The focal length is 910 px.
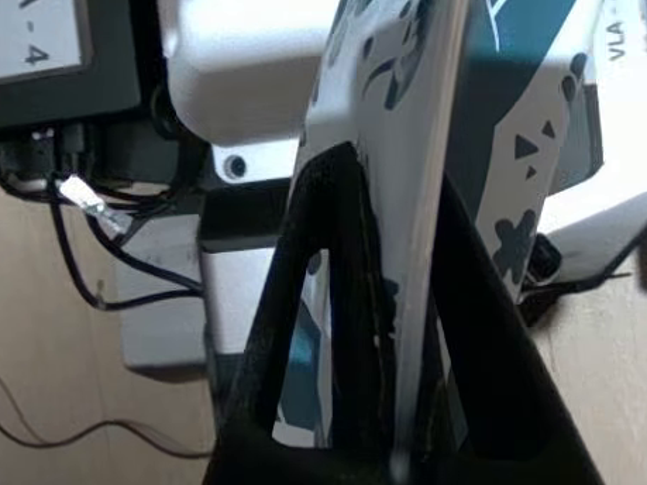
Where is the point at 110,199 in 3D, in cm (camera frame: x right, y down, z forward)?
(-11.3, -2.3, 47.8)

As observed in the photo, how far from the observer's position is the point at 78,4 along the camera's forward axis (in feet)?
1.415

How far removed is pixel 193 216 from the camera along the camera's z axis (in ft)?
1.582

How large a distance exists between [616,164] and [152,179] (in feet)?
1.578

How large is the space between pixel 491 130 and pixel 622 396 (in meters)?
1.009

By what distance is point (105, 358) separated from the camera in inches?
49.18

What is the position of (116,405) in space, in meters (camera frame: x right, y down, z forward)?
(-0.287, 0.224, 1.255)

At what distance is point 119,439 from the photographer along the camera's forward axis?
4.130ft

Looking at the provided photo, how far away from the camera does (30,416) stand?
130.1 cm

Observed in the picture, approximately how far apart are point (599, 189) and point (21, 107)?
0.545 m

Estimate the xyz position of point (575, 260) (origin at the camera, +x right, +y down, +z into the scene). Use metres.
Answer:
(0.229, 0.015, 0.830)

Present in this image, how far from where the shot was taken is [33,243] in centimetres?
126.7

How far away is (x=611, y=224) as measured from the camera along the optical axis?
81.5cm

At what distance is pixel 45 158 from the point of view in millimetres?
467

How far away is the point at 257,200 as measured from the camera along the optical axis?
0.455 metres
